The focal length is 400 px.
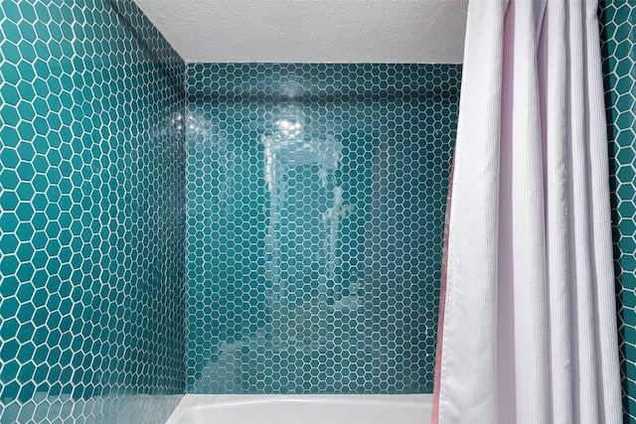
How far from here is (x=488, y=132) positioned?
3.57 ft

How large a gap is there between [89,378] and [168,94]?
1166 millimetres

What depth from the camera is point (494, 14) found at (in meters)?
1.11

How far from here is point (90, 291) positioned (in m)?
1.16

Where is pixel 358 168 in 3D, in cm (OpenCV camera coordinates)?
(20, -22, 196)

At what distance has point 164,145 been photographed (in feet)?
5.58

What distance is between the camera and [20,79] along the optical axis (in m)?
0.88

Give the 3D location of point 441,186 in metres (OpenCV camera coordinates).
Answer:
(0.61, -0.13, 1.96)

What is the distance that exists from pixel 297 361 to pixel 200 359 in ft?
1.56

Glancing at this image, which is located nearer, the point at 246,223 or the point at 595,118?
the point at 595,118

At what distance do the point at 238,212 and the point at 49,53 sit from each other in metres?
1.09

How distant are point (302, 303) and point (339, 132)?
34.1 inches

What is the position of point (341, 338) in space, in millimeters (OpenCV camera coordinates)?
(115, 621, 1949)

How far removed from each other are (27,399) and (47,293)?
241mm

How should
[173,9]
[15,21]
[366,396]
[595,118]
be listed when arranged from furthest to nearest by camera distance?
[366,396] > [173,9] > [595,118] > [15,21]

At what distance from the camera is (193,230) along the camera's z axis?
1.96 meters

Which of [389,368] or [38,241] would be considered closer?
[38,241]

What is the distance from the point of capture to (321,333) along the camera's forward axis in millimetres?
1945

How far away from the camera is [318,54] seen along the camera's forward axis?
1879 millimetres

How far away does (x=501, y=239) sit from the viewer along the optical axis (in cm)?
112

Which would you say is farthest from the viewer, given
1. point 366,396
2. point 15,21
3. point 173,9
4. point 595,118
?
point 366,396

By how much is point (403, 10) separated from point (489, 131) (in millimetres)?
692

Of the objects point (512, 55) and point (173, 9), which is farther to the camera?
point (173, 9)
